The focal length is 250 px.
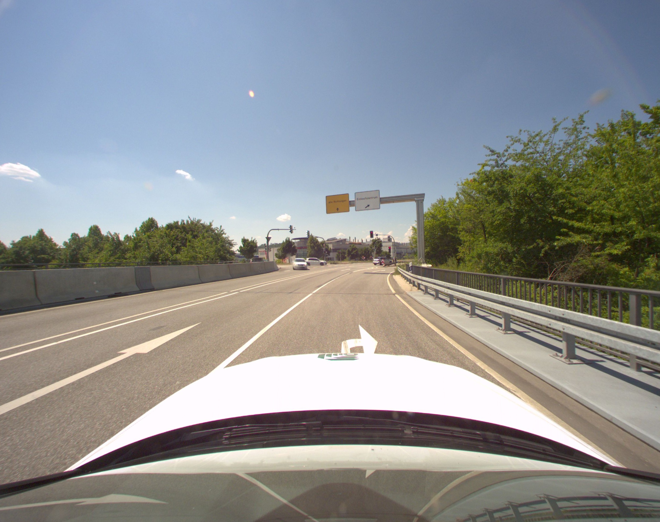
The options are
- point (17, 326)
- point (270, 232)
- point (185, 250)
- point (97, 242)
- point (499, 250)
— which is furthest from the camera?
point (97, 242)

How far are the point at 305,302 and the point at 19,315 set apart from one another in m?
8.10

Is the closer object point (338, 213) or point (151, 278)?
point (151, 278)

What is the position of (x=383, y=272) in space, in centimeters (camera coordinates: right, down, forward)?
(553, 148, 2786)

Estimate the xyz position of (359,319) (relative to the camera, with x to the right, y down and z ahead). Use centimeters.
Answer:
(65, 153, 644)

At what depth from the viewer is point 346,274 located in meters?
25.0

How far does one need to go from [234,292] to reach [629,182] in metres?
17.1

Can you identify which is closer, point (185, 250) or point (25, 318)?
point (25, 318)

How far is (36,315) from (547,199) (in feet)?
68.9

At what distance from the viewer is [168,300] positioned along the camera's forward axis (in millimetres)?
9472

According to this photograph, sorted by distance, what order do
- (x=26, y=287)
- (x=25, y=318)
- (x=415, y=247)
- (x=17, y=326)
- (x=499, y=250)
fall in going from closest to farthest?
(x=17, y=326) → (x=25, y=318) → (x=26, y=287) → (x=499, y=250) → (x=415, y=247)

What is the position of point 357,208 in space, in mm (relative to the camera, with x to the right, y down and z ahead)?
(2513, -5466, 26734)

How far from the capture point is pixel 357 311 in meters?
7.42

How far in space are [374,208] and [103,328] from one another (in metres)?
23.7

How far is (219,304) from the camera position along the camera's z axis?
8.39 m

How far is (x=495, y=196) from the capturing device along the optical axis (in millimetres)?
14913

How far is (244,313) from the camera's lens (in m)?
7.05

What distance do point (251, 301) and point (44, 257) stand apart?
5429cm

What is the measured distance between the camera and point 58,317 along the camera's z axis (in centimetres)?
666

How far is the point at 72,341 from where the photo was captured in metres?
4.66

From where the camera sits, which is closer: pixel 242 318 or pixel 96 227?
pixel 242 318

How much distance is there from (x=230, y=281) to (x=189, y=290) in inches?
210

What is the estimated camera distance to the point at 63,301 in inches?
337
